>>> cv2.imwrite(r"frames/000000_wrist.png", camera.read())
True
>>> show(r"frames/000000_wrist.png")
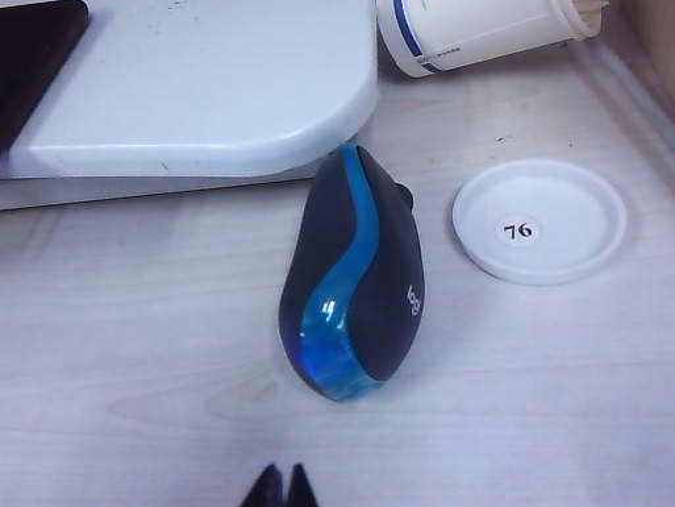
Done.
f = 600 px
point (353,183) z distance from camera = 20.9 cm
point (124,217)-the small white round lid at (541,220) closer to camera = the small white round lid at (541,220)
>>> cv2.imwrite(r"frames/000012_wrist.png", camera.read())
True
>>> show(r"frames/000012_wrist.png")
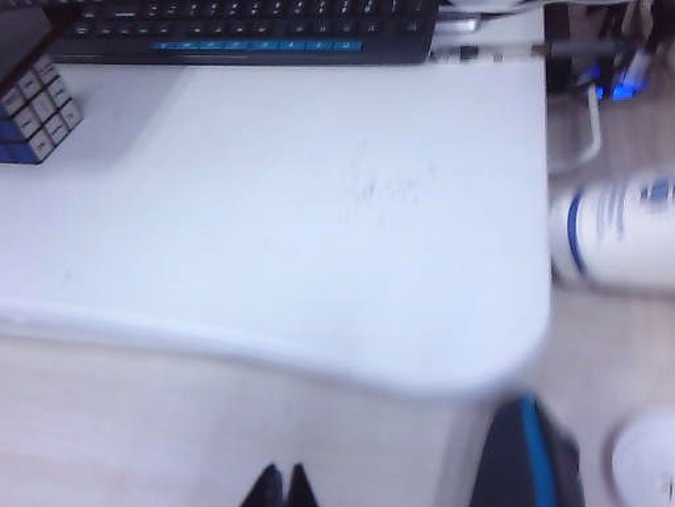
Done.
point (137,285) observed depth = 32.5 cm
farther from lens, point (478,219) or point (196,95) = point (196,95)
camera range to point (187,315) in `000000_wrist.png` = 25.2 cm
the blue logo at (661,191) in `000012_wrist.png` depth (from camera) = 28.2 cm
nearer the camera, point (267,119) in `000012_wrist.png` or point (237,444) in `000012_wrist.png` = point (237,444) in `000012_wrist.png`
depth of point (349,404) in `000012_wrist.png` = 31.4 cm
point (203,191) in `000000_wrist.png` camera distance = 29.9 cm
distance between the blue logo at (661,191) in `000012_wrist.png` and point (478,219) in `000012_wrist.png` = 8.7 cm
